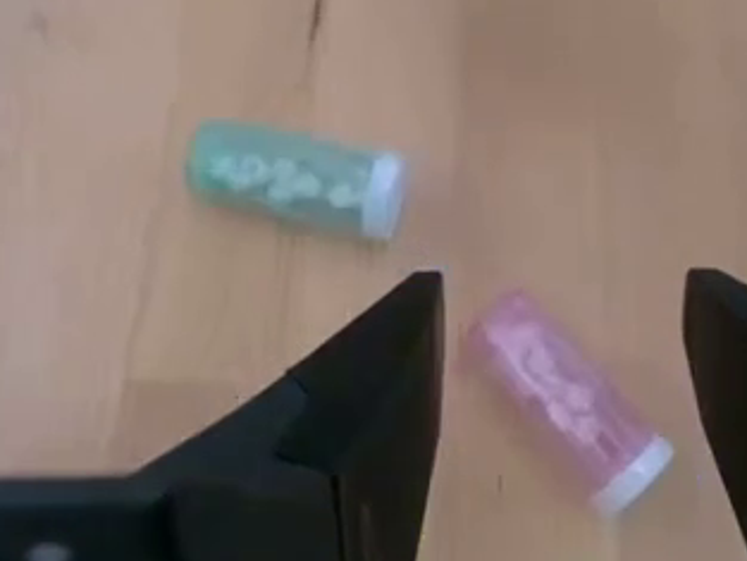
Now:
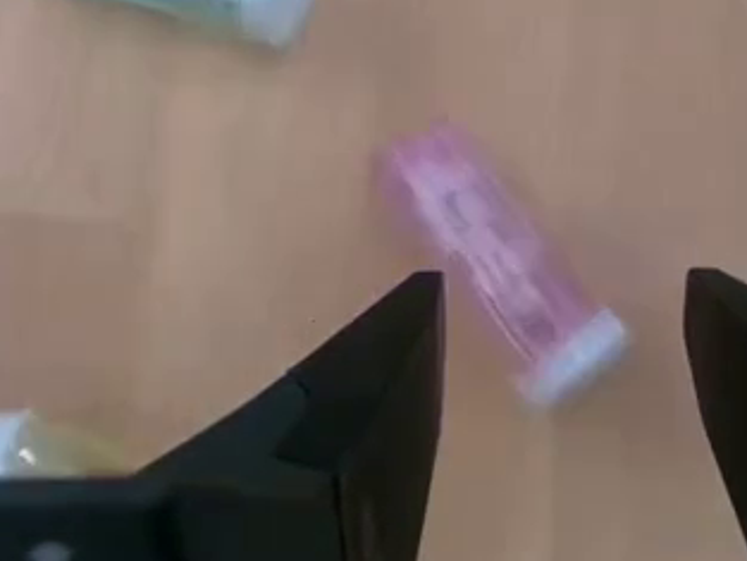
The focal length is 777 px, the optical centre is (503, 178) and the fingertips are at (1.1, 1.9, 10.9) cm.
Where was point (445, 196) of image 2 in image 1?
[523, 351]
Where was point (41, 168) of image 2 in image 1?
[201, 342]
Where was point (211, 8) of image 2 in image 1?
[328, 214]
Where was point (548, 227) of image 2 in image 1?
[604, 369]
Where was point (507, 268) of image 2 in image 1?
[575, 404]
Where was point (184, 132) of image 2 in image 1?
[310, 310]
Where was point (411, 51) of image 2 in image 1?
[485, 239]
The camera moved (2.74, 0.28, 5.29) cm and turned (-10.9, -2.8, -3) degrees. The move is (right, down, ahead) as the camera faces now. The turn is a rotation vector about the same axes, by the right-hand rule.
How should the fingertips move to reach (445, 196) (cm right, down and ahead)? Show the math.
Match in image 1: (523, 351)
Lens distortion: small
Corrected for the turn = (523, 351) rotated by (10.9, 2.8, 3) degrees = (555, 202)
Shift in x = 555 - 445 = 110 px
Pixels from centre = 555 - 503 = 52 px
Depth = (focal length * move right - pixels from centre * move ahead) / shift = (777 * 2.74 - 52 * 5.29) / 110 = (2128.98 - 275.08) / 110 = 1853.9 / 110 = 16.9 cm
Right of the camera = (x - centre x) * depth / focal length = (445 - 503) * 16.9 / 777 = -1.3 cm
Down from the camera = (y - centre y) * depth / focal length = (196 - 178) * 16.9 / 777 = 0.4 cm
From the fingertips = (right, down, depth) - fingertips = (-1.3, 0.4, 16.9) - (1.1, 1.9, 10.9) = (-2.4, -1.5, 6.0) cm
Between the fingers? no
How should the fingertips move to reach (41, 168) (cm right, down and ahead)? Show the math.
Match in image 1: (201, 342)
Lens distortion: small
Corrected for the turn = (201, 342) rotated by (10.9, 2.8, 3) degrees = (245, 176)
Shift in x = 245 - 41 = 204 px
Pixels from centre = 245 - 503 = -258 px
Depth = (focal length * move right - pixels from centre * move ahead) / shift = (777 * 2.74 - (-258) * 5.29) / 204 = (2128.98 - (-1364.82)) / 204 = 3493.8 / 204 = 17.1 cm
Right of the camera = (x - centre x) * depth / focal length = (41 - 503) * 17.1 / 777 = -10.2 cm
Down from the camera = (y - centre y) * depth / focal length = (168 - 178) * 17.1 / 777 = -0.2 cm
From the fingertips = (right, down, depth) - fingertips = (-10.2, -0.2, 17.1) - (1.1, 1.9, 10.9) = (-11.3, -2.1, 6.2) cm
Between the fingers? no
